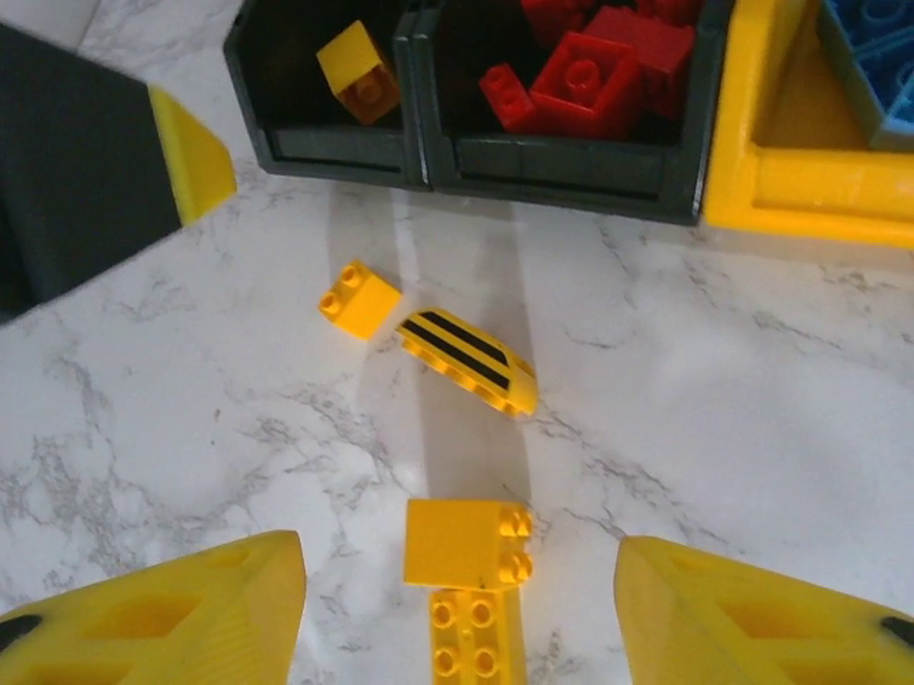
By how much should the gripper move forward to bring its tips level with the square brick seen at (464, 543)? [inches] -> Looks like 3.5 inches.
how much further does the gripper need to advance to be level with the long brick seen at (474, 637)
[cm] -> About 7.3 centimetres, forward only.
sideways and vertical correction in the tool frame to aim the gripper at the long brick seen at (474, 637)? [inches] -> Move 0.2 inches right and 4.4 inches down.
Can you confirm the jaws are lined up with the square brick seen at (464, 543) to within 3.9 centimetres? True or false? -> false
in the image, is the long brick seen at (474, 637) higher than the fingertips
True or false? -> False.
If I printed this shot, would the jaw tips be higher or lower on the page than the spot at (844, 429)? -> The jaw tips are lower in the shot.
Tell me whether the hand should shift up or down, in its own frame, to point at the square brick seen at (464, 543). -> Move the gripper down.
